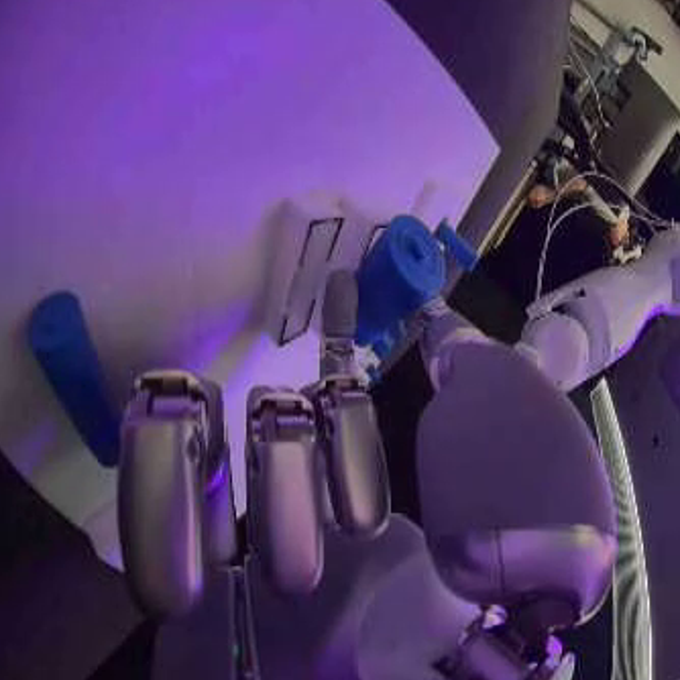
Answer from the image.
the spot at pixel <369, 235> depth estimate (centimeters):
12.1
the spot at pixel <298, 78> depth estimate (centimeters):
6.9
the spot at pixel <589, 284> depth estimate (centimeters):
27.1
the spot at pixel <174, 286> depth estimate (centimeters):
8.0
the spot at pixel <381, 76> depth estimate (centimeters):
8.9
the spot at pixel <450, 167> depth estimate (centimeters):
18.5
